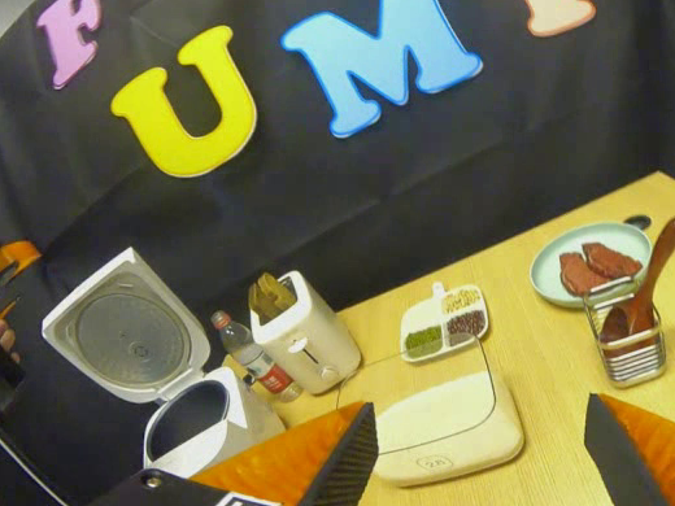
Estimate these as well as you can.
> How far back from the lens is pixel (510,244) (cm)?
About 79.0 centimeters.
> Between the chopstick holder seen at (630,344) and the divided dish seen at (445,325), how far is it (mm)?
About 355 millimeters.
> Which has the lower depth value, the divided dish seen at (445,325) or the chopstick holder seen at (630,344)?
The chopstick holder.
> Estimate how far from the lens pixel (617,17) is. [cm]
About 61.6 centimeters.
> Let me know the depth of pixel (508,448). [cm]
About 37.3 centimeters.
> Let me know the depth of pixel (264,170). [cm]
About 88.1 centimeters.
